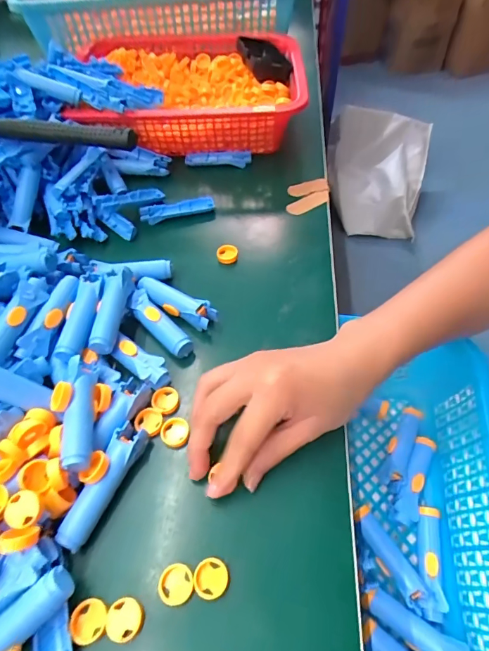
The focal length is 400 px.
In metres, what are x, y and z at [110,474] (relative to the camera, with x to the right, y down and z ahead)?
(-0.084, 0.095, 0.250)

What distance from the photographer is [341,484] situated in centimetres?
26.9

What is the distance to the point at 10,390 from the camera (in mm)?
260

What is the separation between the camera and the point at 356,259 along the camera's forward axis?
152.8 cm

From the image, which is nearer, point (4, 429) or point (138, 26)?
point (4, 429)

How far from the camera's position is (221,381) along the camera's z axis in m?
0.26

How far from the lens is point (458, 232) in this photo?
1719 mm

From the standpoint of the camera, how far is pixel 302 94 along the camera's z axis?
1.379ft

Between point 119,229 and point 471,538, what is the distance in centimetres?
40.9

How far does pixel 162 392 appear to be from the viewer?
0.975 feet

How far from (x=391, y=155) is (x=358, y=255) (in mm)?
476

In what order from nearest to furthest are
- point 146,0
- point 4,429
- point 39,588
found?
1. point 39,588
2. point 4,429
3. point 146,0

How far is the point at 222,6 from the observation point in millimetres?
499

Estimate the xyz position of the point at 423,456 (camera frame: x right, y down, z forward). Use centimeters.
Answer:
(16.6, 12.1, 36.5)

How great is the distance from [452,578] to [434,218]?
1.63 m

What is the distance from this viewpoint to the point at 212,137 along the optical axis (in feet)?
1.47

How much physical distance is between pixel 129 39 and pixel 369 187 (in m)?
1.22

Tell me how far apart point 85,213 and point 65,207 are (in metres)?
0.02

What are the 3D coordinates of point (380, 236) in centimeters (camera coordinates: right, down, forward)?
(51.0, -33.4, 148.2)

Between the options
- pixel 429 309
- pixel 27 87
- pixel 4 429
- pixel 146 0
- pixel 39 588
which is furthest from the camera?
pixel 146 0

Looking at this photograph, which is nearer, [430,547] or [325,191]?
[430,547]

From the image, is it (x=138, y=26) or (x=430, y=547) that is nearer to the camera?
(x=430, y=547)

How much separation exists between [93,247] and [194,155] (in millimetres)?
168
